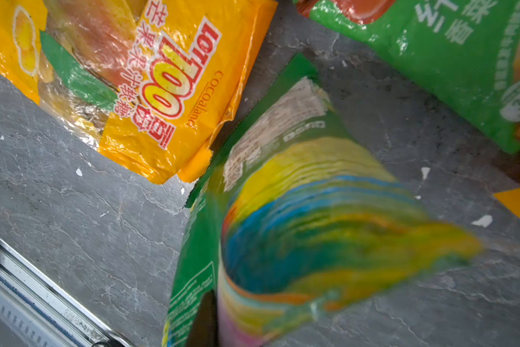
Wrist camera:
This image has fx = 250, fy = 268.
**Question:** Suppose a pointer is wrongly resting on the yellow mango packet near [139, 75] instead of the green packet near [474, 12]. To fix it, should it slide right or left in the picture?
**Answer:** Right.

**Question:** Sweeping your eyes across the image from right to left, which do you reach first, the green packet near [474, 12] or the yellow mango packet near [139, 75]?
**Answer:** The green packet.

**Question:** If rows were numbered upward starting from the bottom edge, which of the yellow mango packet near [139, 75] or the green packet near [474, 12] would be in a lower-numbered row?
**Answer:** The yellow mango packet.

